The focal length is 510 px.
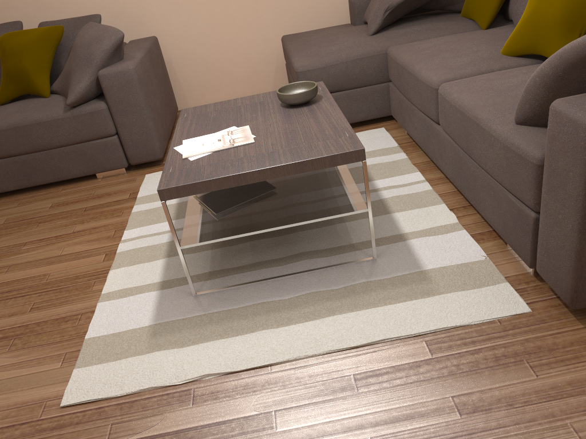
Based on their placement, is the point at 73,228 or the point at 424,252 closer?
the point at 424,252

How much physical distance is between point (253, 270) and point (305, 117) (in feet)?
2.59

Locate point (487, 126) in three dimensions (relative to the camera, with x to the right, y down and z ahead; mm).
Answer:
(812, -388, 2116)

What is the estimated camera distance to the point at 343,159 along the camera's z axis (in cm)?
206

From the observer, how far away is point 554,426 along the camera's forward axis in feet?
4.85

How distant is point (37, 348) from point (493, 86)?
2.38m

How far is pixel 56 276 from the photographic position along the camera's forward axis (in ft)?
8.82

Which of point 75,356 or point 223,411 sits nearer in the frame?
point 223,411

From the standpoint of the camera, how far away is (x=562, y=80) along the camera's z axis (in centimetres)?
172

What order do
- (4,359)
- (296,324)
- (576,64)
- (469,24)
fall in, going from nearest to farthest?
(576,64), (296,324), (4,359), (469,24)

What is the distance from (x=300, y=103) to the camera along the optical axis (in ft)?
8.70

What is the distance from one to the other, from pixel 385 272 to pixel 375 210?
1.82 ft

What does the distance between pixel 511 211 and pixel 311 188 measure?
907 millimetres

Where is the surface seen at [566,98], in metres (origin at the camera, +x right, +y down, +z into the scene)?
(0.87, -0.39, 1.62)

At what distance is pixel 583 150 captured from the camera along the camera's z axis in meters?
1.50

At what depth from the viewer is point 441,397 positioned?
1630 mm

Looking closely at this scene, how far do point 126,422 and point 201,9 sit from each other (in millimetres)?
3895

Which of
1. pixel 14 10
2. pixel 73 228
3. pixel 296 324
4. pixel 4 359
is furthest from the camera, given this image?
pixel 14 10

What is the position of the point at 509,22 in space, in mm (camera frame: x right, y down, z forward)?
(1515, -1383, 3560)

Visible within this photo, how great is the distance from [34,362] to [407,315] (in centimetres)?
155

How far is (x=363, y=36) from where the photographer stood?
3.77 metres

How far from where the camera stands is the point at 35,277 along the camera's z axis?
272cm

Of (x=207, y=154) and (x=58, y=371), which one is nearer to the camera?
(x=58, y=371)
